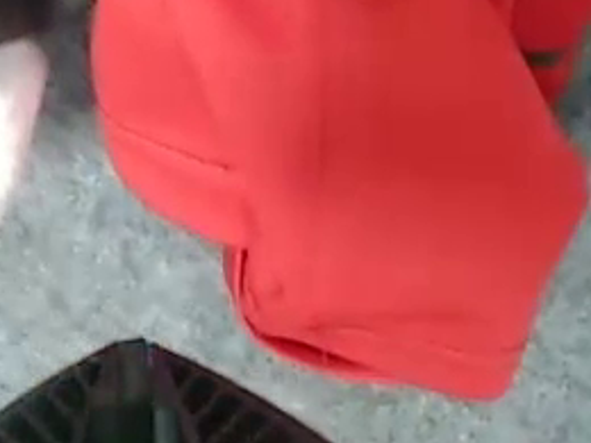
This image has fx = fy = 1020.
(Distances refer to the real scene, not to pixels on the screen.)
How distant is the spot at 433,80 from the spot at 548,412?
9.8 cm

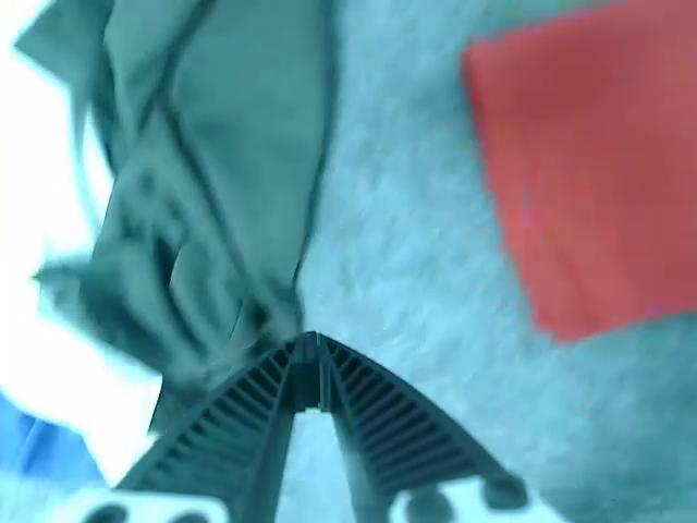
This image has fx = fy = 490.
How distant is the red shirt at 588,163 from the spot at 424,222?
8.0 cm

